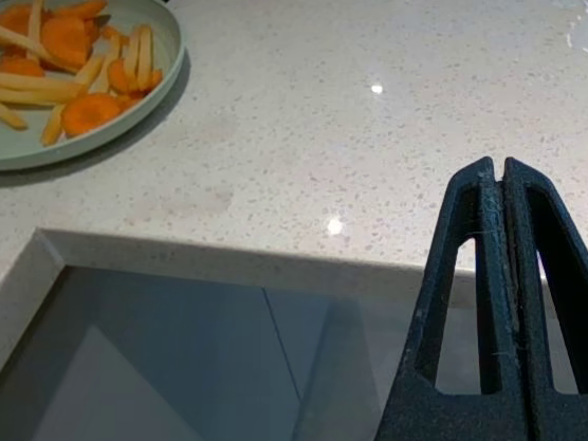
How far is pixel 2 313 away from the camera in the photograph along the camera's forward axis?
0.435m

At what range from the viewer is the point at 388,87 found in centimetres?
50.6

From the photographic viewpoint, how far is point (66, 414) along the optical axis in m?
0.528

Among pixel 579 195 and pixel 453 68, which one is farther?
pixel 453 68

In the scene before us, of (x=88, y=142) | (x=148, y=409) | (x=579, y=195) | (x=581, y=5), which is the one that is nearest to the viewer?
(x=579, y=195)

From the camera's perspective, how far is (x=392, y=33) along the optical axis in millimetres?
550

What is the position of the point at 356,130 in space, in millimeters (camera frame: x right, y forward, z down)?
(45, 480, -62)

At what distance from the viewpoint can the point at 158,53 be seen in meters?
0.541

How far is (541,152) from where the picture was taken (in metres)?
0.442

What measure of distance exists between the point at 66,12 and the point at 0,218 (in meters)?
0.188

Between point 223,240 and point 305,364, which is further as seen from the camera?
point 305,364

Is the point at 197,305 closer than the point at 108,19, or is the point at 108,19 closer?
the point at 108,19

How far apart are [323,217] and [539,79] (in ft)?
0.662

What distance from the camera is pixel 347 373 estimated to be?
4.106ft

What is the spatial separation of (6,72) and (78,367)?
0.213m

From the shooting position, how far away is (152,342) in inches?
25.00

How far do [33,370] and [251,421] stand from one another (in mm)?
445

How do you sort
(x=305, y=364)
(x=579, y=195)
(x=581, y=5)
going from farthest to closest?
(x=305, y=364) > (x=581, y=5) > (x=579, y=195)

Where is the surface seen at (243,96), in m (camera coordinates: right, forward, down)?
(-0.034, 0.520, -0.090)

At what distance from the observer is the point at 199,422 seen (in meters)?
0.744

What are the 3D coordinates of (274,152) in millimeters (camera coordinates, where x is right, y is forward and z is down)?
(-11, 476, -45)

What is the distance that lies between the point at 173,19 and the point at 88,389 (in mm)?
281

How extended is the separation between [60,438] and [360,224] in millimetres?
271
